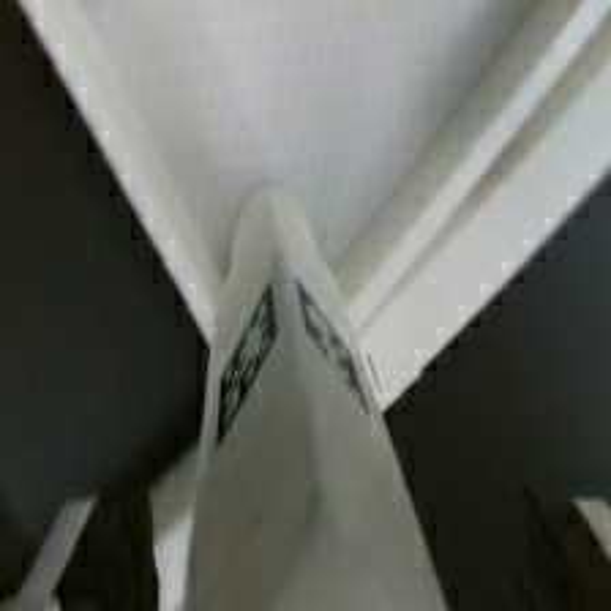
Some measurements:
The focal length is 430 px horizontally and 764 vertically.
Q1. What depth does the camera see the spot at (x=219, y=320) at?
A) 27.7cm
B) 11.4cm
C) 17.8cm
A1. B

Q2. What's the distance to the spot at (x=107, y=315) from the camera position?
A) 31.2cm
B) 17.6cm
C) 10.0cm
A2. B

Q3. The spot at (x=181, y=312) or the spot at (x=565, y=475), which one's closer?
A) the spot at (x=181, y=312)
B) the spot at (x=565, y=475)
A3. A

Q4. Work out how far the spot at (x=96, y=110) is from the camera's viewpoint.
A) 23.4cm
B) 41.4cm
C) 13.2cm
A4. C

Q5. Quick one: the spot at (x=88, y=235) nearer the lens than the spot at (x=565, y=293)?
A) No
B) Yes
A5. B

Q6. How far is the spot at (x=181, y=312) located from the spot at (x=565, y=475)?
A) 5.3cm
B) 19.7cm
C) 10.2cm
A6. B

